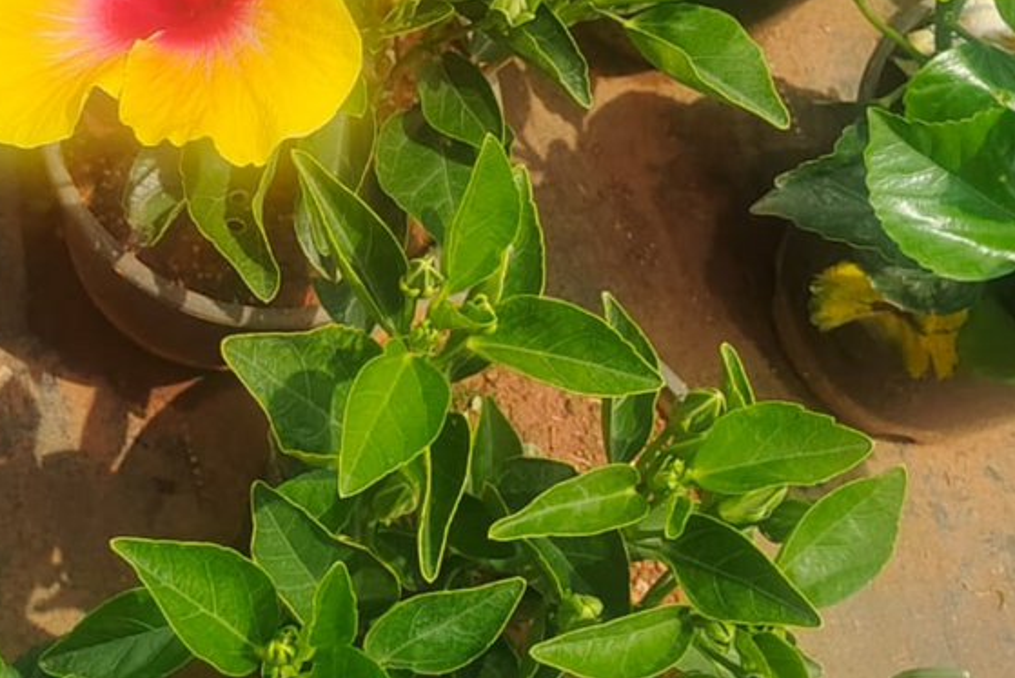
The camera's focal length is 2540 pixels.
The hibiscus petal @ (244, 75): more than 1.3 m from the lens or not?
no
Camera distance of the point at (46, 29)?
0.765 m
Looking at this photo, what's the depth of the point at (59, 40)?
0.766 m
